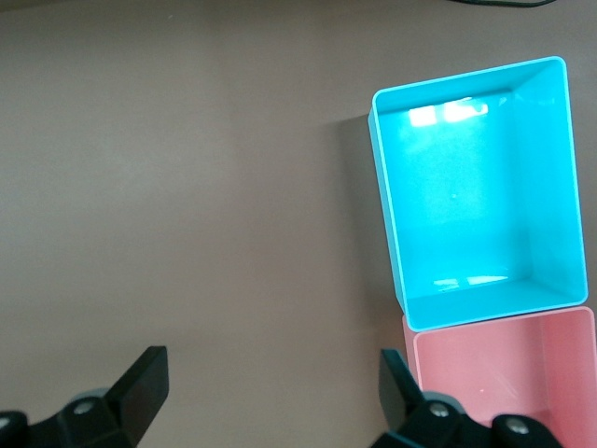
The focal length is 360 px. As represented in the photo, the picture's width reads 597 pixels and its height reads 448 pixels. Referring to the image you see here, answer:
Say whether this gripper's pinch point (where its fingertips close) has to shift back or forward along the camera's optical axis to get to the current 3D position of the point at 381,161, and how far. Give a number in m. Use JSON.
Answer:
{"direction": "forward", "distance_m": 0.317}

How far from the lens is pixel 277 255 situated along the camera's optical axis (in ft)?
1.927

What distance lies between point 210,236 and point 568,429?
652 mm

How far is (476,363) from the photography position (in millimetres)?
597

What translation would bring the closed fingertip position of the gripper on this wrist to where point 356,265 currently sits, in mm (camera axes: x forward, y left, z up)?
(423, -101, -5)

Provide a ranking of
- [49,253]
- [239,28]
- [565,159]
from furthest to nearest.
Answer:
1. [49,253]
2. [239,28]
3. [565,159]

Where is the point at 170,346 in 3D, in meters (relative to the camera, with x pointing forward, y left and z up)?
(0.607, 0.221, -0.205)

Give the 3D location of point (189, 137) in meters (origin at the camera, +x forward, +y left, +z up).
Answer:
(0.570, 0.176, 0.139)

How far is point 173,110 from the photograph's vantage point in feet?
1.857

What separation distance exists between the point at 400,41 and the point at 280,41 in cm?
18.4

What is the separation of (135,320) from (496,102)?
681mm

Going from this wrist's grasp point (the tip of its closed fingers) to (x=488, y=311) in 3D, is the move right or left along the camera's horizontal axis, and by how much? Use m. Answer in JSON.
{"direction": "right", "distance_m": 0.275}

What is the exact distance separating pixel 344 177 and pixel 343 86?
14.1 cm

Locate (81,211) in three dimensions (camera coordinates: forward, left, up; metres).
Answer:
(0.586, 0.359, 0.023)

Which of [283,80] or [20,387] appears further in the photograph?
[20,387]

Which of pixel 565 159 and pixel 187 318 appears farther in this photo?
pixel 187 318

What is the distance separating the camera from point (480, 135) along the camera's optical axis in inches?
22.08

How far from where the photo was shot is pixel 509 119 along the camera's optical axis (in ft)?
1.829

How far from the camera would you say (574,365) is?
0.538 m

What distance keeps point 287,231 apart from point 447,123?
0.991 feet

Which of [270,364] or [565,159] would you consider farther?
[270,364]

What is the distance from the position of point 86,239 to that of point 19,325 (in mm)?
194

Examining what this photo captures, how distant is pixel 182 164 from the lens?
1.886 ft

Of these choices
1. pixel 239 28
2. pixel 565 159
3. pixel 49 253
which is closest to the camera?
pixel 565 159

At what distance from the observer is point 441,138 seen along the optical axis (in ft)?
1.846

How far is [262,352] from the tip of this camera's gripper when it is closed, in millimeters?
470

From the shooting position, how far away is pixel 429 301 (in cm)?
57.1
